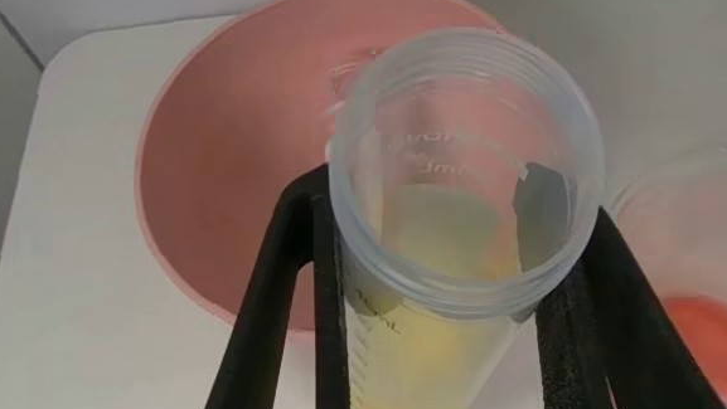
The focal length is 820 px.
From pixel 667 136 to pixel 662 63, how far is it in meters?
0.04

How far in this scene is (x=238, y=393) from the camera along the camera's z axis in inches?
3.40

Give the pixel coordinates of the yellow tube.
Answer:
(440,274)

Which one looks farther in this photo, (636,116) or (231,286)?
(636,116)

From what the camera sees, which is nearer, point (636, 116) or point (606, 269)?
point (606, 269)

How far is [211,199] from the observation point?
0.33 metres

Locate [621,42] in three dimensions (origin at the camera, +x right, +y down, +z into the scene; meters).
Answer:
(0.121, -0.076, 0.381)

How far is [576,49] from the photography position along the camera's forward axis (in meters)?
0.38

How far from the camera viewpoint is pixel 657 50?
14.76 inches

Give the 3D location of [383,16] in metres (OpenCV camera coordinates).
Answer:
(0.008, -0.076, 0.331)

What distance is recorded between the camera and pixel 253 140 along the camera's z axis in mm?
349

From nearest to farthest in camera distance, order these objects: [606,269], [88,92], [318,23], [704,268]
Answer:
[606,269] → [704,268] → [318,23] → [88,92]

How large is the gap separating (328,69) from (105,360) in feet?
0.51

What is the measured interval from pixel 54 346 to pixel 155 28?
0.18 m

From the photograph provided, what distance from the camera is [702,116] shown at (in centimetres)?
35.5

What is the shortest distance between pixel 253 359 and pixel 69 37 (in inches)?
15.52

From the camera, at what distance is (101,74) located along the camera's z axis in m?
0.43

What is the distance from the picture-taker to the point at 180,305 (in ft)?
1.16
